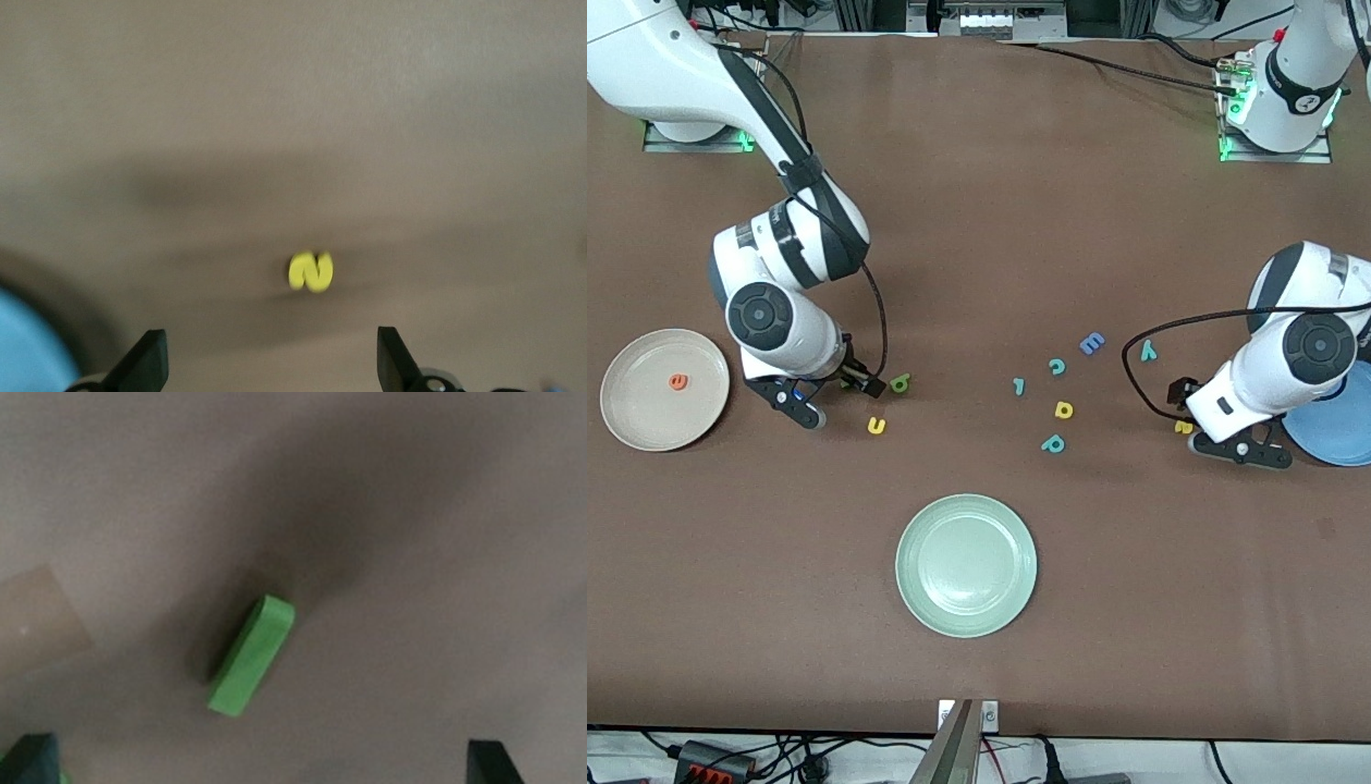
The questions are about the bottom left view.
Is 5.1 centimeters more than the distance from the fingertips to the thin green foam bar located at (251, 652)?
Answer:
yes
